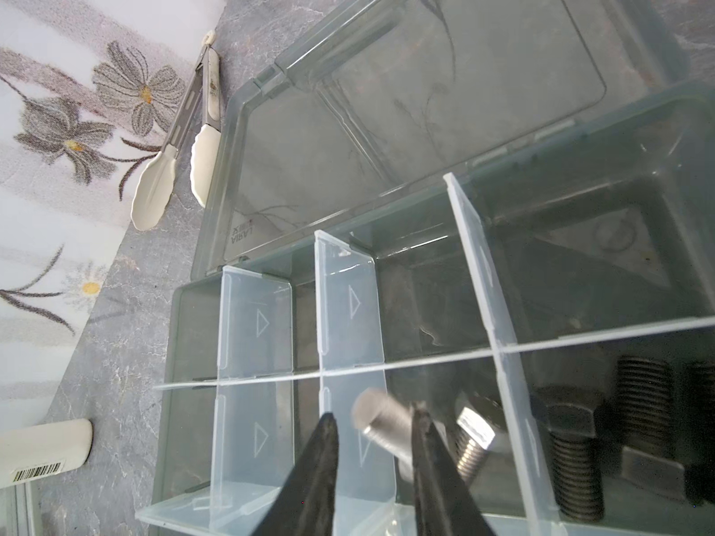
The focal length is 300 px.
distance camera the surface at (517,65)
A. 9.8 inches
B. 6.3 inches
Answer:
B.
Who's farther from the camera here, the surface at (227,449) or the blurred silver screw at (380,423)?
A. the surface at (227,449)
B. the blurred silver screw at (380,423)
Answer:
A.
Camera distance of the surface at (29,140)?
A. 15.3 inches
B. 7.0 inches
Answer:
A.
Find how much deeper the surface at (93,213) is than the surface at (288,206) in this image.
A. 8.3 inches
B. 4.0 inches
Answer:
A.
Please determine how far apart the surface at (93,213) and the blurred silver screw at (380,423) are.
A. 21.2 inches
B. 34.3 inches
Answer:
A.
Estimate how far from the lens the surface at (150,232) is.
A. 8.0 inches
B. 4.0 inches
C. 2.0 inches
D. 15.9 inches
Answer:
D.
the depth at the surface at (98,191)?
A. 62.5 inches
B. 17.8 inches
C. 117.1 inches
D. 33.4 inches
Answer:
B.
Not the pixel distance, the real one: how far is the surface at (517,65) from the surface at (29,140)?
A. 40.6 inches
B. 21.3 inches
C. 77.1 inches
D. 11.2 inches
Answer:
B.
